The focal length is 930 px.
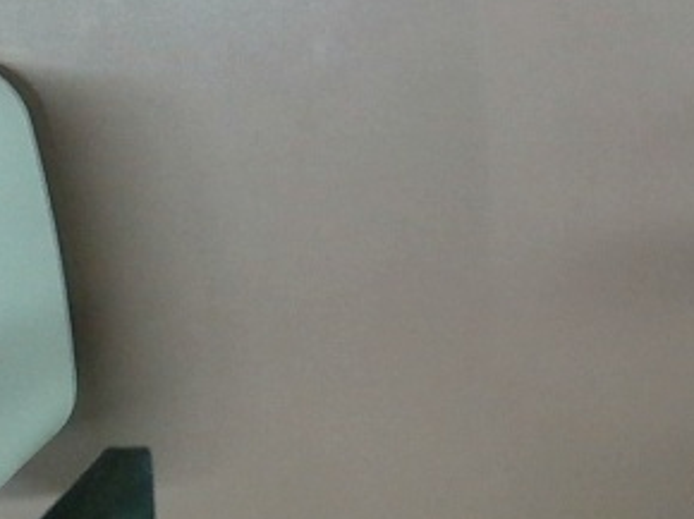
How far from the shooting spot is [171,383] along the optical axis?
64.4 cm

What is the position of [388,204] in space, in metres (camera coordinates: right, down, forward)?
(0.027, -0.035, 0.587)

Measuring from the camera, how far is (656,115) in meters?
0.545

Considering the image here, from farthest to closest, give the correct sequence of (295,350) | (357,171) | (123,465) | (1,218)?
(295,350), (357,171), (1,218), (123,465)

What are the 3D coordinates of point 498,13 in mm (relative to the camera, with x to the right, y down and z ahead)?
(92, -149, 545)

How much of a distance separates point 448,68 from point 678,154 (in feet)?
0.499

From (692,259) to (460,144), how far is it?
0.537 feet

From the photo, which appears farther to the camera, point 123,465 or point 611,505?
point 611,505

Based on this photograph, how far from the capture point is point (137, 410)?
2.139ft

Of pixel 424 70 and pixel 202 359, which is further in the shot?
pixel 202 359

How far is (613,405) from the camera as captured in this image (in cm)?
59.8

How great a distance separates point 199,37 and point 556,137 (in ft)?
0.750

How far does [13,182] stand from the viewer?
56.5cm

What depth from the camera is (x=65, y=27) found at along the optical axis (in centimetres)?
59.1

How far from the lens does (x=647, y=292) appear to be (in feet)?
1.887

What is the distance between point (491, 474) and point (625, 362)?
0.384ft

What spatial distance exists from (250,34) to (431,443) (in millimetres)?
289

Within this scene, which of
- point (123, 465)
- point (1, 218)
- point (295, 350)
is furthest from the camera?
point (295, 350)

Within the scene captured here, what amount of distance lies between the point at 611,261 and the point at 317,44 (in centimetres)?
22.9

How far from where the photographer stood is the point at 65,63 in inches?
23.51

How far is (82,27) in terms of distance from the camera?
1.934 ft

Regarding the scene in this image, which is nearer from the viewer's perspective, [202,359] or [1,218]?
[1,218]

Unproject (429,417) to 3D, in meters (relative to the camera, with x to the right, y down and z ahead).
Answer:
(0.056, 0.102, 0.621)
